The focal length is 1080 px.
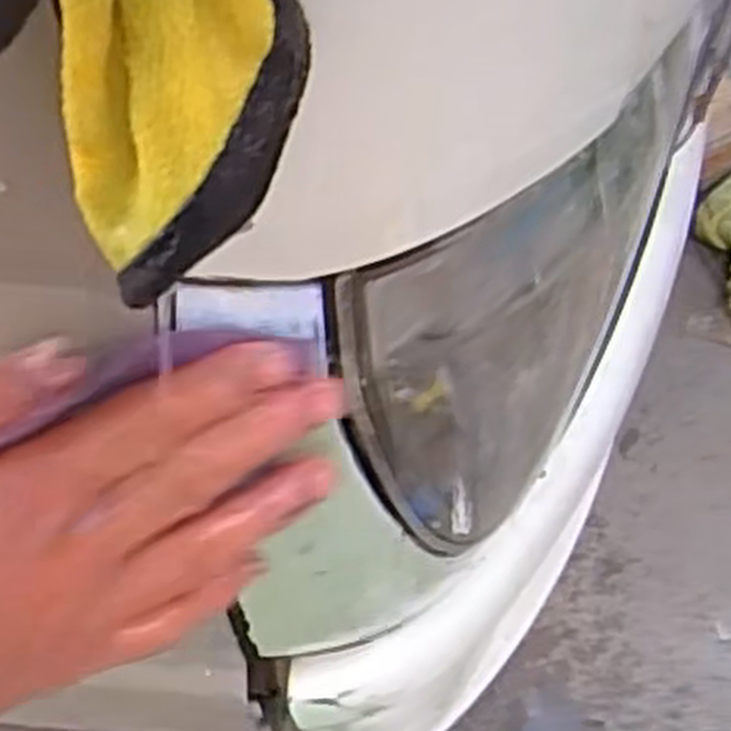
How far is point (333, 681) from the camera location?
0.656 m

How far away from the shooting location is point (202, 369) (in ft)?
1.101

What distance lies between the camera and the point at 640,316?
2.562ft

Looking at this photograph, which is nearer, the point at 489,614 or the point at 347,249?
the point at 347,249

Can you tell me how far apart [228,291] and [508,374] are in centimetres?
14.7

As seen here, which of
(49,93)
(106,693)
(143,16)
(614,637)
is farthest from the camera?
(614,637)

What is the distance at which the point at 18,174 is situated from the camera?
11.13 inches

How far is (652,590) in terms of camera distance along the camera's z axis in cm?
123.3

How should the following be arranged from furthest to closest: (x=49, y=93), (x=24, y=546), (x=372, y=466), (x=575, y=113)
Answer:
(x=372, y=466) → (x=575, y=113) → (x=24, y=546) → (x=49, y=93)

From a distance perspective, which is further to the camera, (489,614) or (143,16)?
(489,614)

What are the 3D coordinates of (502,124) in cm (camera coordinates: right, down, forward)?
(4.1, -7.2, 32.3)

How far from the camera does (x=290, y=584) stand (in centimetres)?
49.2

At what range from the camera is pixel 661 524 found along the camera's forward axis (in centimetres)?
127.1

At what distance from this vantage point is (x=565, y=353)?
1.565ft

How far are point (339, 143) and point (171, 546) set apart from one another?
14.2 centimetres

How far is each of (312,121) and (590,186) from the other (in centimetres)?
16.5

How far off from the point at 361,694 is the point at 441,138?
44.4 cm

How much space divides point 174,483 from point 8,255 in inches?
3.35

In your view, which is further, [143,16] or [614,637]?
[614,637]

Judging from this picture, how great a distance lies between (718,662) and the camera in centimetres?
118.7

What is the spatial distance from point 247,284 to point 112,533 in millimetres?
88

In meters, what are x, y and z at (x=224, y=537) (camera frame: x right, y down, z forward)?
(-0.047, 0.057, 0.354)

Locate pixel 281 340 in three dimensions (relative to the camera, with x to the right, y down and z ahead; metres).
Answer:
(-0.026, -0.008, 0.341)
